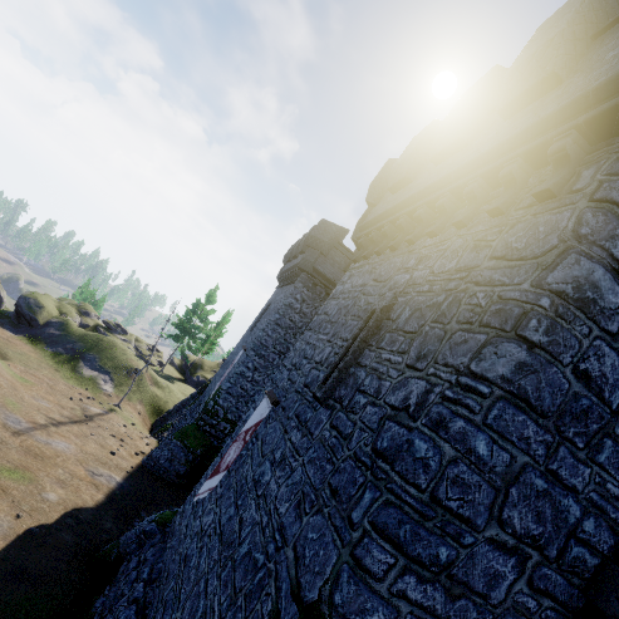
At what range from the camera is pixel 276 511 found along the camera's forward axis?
6488 mm

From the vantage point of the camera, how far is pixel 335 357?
29.7 feet

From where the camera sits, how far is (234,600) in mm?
5740

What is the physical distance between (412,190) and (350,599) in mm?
9521

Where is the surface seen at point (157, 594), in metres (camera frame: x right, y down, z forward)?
(-3.64, 6.85, 9.04)

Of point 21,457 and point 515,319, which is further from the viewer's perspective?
point 21,457

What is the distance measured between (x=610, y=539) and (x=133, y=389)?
32.5 m

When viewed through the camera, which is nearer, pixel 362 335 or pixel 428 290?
pixel 428 290

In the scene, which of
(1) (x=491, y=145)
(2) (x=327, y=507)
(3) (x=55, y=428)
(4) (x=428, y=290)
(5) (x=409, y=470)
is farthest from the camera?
(3) (x=55, y=428)

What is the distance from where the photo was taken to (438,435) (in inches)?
174

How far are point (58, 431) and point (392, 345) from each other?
19450 mm

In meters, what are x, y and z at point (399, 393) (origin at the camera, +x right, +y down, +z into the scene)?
(1.29, 1.21, 5.60)

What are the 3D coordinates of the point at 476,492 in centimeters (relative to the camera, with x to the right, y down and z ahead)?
(185, 203, 426)

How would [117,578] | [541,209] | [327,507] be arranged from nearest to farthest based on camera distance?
1. [327,507]
2. [541,209]
3. [117,578]

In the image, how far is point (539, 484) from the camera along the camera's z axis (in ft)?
14.5

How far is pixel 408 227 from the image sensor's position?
34.2ft

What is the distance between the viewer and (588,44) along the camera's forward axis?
6.64 meters

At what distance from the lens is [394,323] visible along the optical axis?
24.3ft

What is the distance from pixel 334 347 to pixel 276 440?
2.56 metres

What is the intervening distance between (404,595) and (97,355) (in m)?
34.0

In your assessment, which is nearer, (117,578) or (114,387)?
(117,578)

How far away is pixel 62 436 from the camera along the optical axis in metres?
19.1

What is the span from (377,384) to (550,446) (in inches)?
101
